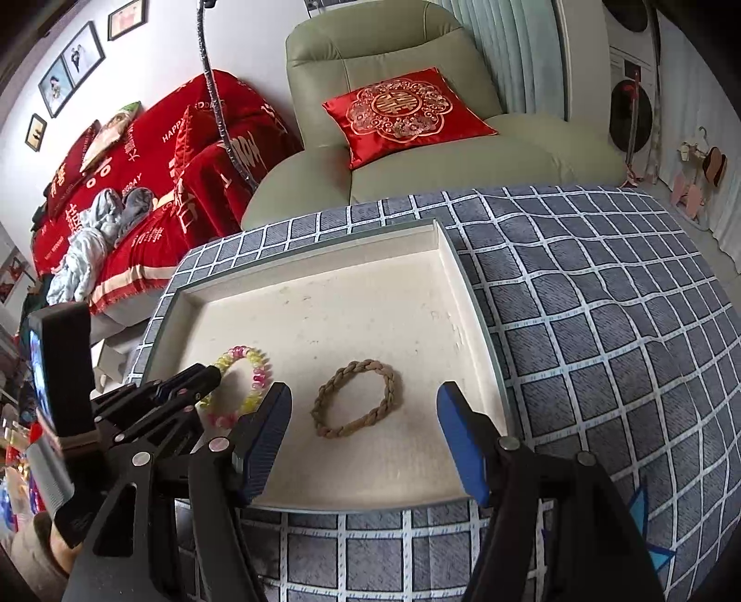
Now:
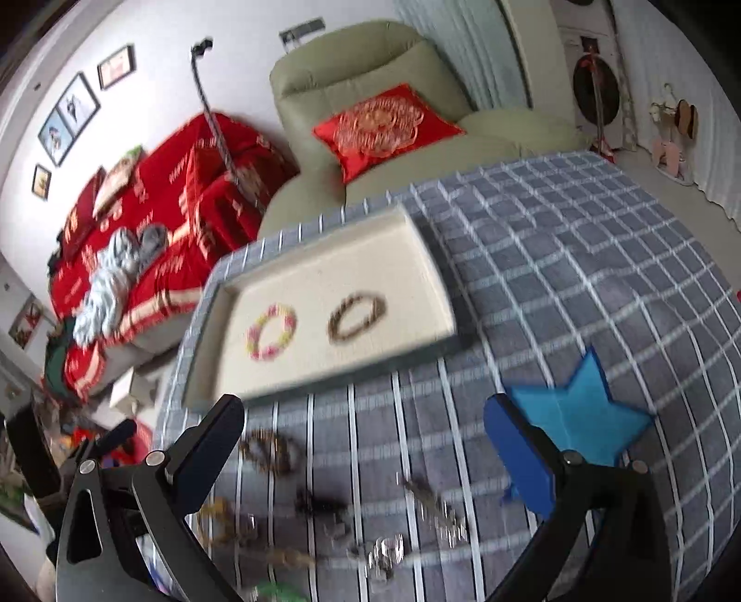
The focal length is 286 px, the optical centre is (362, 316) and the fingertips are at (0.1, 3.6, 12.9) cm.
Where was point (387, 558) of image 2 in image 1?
out of view
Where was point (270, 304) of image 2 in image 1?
[237, 343]
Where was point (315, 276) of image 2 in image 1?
[305, 304]
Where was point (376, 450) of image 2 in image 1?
[371, 595]
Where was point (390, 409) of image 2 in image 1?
[395, 547]
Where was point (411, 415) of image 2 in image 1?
[423, 558]
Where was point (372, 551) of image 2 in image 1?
out of view
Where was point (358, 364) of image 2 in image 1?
[356, 495]
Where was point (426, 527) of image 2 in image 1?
out of view
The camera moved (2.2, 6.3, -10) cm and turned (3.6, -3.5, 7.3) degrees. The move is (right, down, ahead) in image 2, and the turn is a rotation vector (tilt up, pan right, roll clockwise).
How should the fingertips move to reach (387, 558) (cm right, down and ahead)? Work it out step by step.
In image 1: out of view, so can't triangulate
Depth: about 14.0 cm
Right of the camera: about 1.7 cm
Down from the camera: about 16.3 cm
From the fingertips = (right, down, depth) - fingertips = (1.7, 16.3, 14.0) - (0.1, 3.6, 12.9) = (1.6, 12.7, 1.1) cm
Between the fingers? no
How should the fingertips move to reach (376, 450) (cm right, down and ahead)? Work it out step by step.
In image 1: (371, 595)
Lens distortion: too large to triangulate
Depth: about 19.6 cm
Right of the camera: about 1.0 cm
Down from the camera: about 10.0 cm
From the fingertips = (right, down, depth) - fingertips = (1.0, 10.0, 19.6) - (0.1, 3.6, 12.9) = (0.9, 6.4, 6.7) cm
Between the fingers? no
